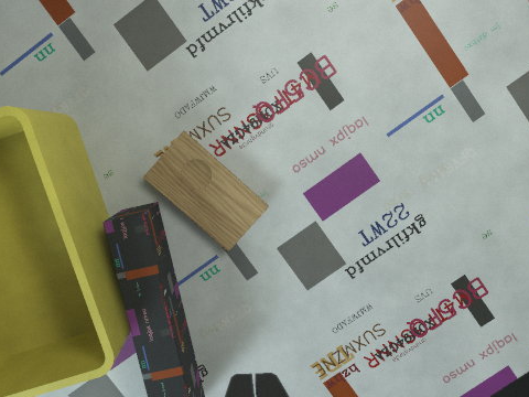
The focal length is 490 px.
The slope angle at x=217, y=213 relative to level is 0 degrees.
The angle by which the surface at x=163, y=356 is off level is 0 degrees.
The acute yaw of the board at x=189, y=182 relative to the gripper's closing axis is 44 degrees.
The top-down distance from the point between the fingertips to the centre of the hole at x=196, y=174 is 4 centimeters.
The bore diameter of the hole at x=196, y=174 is 2 centimeters.
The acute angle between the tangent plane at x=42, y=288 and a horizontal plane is 0 degrees.
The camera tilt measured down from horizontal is 82 degrees.
